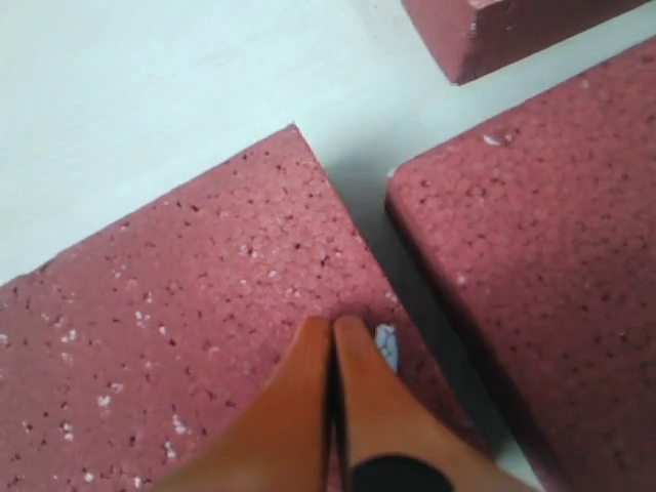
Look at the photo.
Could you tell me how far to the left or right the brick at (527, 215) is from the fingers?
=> 5.2 centimeters right, approximately.
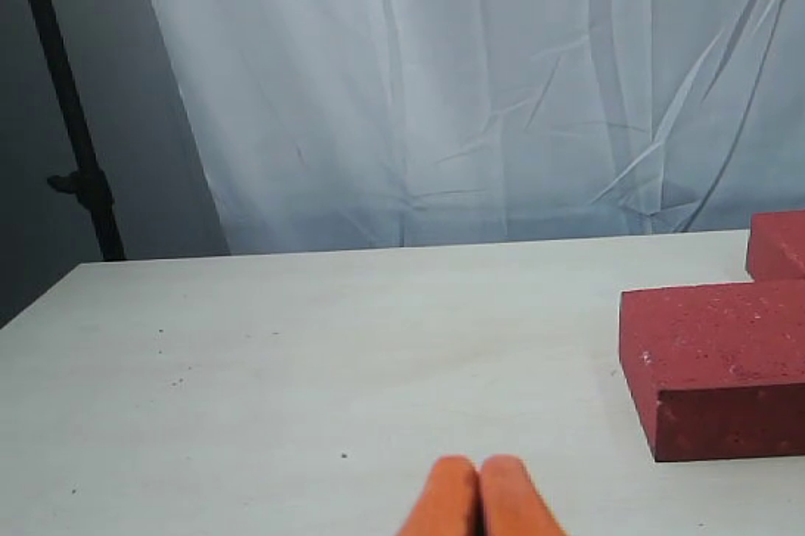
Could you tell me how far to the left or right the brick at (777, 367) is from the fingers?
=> 16.4 centimeters right, approximately.
